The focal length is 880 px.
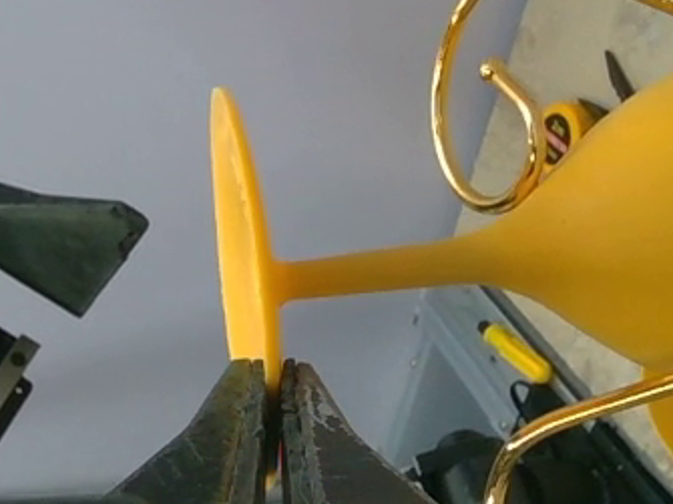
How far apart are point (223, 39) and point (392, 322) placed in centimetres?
36.5

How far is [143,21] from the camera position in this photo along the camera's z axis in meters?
0.662

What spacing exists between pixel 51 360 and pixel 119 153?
0.218 m

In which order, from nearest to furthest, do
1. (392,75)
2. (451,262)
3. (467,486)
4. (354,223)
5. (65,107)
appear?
(451,262) → (467,486) → (65,107) → (392,75) → (354,223)

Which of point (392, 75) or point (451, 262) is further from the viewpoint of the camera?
point (392, 75)

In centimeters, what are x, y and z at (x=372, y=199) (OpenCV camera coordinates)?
(3.3, -4.9, 82.2)

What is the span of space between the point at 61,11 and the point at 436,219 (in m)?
0.404

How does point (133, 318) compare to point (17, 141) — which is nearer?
point (17, 141)

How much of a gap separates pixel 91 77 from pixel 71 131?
0.161 feet

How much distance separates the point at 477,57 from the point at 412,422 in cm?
39.1

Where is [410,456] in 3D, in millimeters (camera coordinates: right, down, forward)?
(77, 217, 939)

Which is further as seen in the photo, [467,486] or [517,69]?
[517,69]

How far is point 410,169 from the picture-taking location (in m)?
0.817

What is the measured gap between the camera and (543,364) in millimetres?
717

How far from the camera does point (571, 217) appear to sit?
6.62 inches

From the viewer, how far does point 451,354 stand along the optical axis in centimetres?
85.5

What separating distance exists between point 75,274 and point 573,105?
47.7 cm

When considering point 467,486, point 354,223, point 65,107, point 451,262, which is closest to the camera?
point 451,262

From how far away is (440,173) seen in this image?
83.0cm

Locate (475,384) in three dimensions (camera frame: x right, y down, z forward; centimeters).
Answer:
(12.7, 12.2, 82.0)

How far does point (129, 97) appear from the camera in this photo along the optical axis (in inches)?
27.19

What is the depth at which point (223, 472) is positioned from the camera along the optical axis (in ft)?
0.297

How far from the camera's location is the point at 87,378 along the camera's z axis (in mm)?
823
